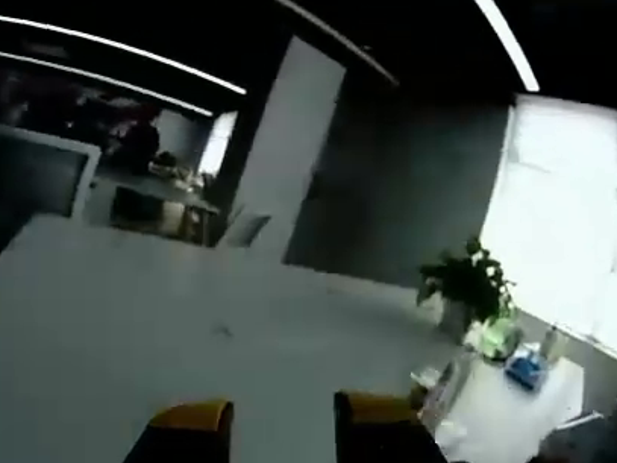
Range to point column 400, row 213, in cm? 308 centimeters.
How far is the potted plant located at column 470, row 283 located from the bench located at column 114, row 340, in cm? 110 centimeters.
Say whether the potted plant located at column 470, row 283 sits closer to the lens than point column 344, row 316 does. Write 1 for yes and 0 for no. 0
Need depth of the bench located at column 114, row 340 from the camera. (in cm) 36 centimeters.
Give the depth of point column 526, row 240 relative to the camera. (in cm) 212 centimeters.
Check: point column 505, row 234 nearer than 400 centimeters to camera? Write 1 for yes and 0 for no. 1
